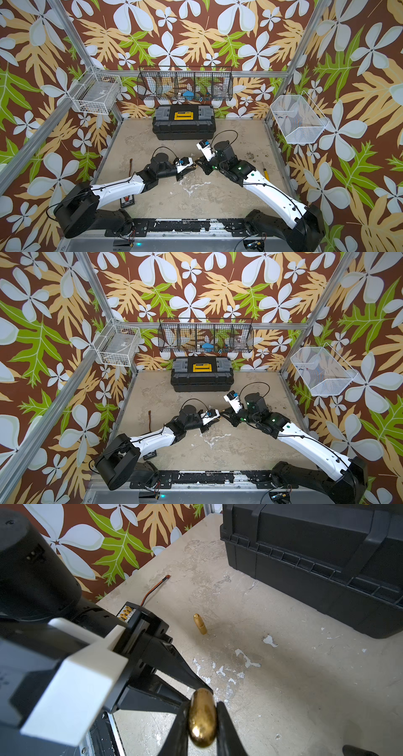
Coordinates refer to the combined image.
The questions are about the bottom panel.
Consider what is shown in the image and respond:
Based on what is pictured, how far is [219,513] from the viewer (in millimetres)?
682

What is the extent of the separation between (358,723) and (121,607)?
2.136 ft

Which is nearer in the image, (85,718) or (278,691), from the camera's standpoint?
(85,718)

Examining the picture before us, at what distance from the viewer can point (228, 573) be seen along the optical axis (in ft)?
1.492

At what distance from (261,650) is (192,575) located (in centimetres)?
33.4

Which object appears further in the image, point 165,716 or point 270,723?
point 165,716

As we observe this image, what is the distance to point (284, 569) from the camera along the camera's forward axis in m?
0.310

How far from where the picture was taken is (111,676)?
0.061 metres

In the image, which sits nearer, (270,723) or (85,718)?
(85,718)

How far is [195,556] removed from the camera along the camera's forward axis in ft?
1.785

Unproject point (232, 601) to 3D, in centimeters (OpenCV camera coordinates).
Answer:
(8.9, -7.2, 40.0)

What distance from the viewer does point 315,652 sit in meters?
0.289

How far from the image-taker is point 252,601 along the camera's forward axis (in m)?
0.384

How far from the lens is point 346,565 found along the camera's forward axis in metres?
0.219

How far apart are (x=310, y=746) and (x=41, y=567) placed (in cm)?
38.9

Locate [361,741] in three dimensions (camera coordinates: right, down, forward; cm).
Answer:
(24.9, 16.1, 21.7)

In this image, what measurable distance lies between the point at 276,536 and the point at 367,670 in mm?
286
